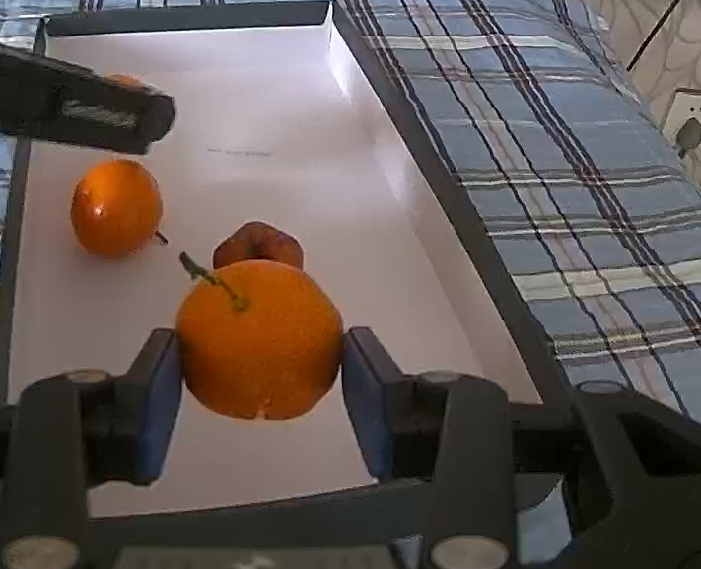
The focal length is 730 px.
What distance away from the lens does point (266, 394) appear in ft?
0.459

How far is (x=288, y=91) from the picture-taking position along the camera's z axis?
0.400m

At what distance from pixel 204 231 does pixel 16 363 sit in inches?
4.60

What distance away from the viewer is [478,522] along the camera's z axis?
0.068m

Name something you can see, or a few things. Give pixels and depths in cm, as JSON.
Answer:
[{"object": "stemmed orange", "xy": [258, 342], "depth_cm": 13.8}]

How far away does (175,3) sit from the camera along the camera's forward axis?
0.470m

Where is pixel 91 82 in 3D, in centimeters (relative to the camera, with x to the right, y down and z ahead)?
(-6.6, -5.1, 17.5)

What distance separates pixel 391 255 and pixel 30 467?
25.6cm

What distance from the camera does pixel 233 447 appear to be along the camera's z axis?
24.3 cm

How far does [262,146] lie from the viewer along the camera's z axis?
36.3 cm

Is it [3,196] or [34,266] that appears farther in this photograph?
[3,196]

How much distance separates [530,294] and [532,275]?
0.044 ft

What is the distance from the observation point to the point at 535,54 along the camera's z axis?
1.532 feet

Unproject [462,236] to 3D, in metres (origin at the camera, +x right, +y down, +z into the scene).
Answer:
(0.045, -0.018, 0.288)

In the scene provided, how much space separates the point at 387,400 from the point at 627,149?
0.354 m

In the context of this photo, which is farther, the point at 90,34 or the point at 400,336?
the point at 90,34

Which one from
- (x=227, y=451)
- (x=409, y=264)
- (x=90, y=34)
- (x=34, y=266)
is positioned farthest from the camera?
(x=90, y=34)

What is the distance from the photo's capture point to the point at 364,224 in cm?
33.1
